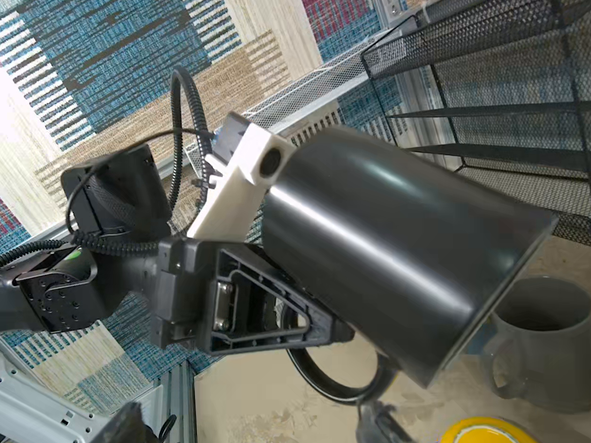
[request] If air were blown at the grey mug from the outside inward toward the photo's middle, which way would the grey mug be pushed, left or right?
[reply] left
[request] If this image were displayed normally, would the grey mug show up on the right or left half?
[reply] right
